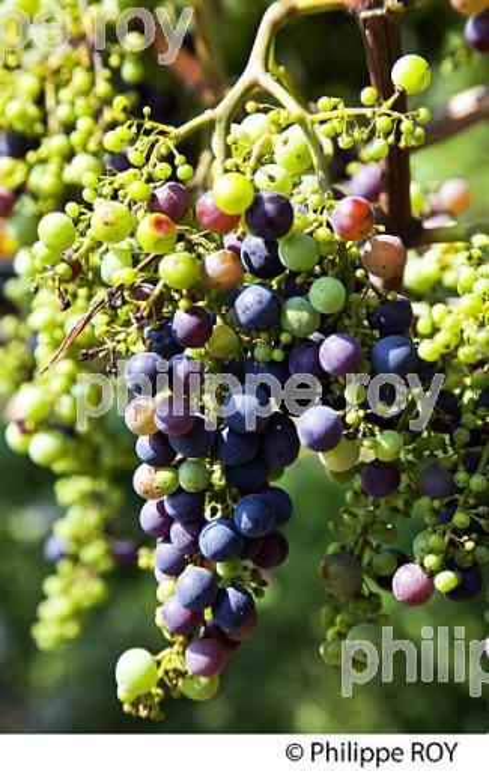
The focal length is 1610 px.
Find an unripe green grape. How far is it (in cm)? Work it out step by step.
Pixel: (136, 673)
Edge pixels: (131, 700), (139, 648)
Size in pixels = sqrt((139 - 131)^2 + (700 - 648)^2) = 53 px
Physical size: about 1.5 cm
Distance = focal length * physical size / size in pixels = 1610 * 1.5 / 53 = 45.6 cm
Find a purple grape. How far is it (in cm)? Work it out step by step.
Pixel: (280, 441)
Edge pixels: (279, 467), (282, 414)
Size in pixels = sqrt((282 - 279)^2 + (467 - 414)^2) = 53 px
Physical size: about 1.4 cm
Distance = focal length * physical size / size in pixels = 1610 * 1.4 / 53 = 42.5 cm
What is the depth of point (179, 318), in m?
0.412
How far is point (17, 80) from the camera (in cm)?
54.0
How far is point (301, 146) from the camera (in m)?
0.421
